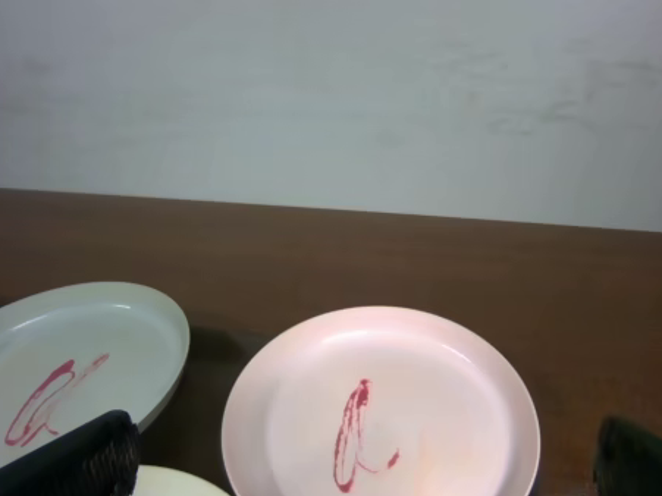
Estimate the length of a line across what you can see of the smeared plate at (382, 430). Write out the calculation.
True size ≈ 19.5 cm
Edge pixels: (225, 417), (536, 417)
Size in pixels = 536 − 225 = 311 px
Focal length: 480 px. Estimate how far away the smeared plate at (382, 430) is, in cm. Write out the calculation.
Depth = focal length × true size ÷ size in pixels = 480 × 19.5 ÷ 311 = 30.1 cm
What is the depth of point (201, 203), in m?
0.685
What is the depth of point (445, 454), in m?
0.298
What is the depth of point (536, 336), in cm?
41.6
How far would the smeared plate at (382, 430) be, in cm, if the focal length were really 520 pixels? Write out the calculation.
Depth = focal length × true size ÷ size in pixels = 520 × 19.5 ÷ 311 = 32.6 cm
